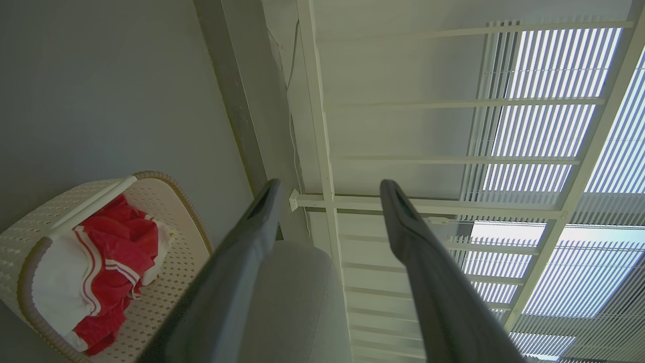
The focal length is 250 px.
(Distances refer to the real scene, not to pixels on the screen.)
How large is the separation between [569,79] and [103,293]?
1231 mm

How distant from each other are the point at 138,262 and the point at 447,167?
1044 millimetres

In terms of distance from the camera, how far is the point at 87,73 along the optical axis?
37.4 cm

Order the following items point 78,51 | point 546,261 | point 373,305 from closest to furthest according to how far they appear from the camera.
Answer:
point 78,51 → point 546,261 → point 373,305

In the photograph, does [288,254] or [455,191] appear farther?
[455,191]

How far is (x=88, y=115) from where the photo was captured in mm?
379

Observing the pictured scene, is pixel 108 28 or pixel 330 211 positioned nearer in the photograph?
pixel 108 28

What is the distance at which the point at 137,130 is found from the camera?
46.3 cm

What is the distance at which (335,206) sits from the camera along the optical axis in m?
1.012

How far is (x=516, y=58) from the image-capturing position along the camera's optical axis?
72.9 cm

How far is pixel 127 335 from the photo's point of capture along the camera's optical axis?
15.27 inches

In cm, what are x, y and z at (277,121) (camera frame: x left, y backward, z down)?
(16.4, -90.6, -19.4)

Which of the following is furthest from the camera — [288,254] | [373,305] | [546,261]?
[373,305]

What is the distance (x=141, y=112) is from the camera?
468mm

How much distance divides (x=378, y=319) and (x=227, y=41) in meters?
1.547

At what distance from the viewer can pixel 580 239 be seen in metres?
0.985

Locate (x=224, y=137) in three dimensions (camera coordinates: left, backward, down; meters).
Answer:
(0.289, -0.724, -0.108)

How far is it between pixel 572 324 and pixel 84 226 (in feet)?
6.661

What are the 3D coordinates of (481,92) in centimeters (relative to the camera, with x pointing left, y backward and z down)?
(-53.4, -80.3, -27.2)

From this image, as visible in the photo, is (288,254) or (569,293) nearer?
(288,254)

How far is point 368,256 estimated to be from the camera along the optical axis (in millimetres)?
1209

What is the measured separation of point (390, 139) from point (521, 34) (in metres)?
0.546

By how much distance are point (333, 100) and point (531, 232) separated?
3.181 ft
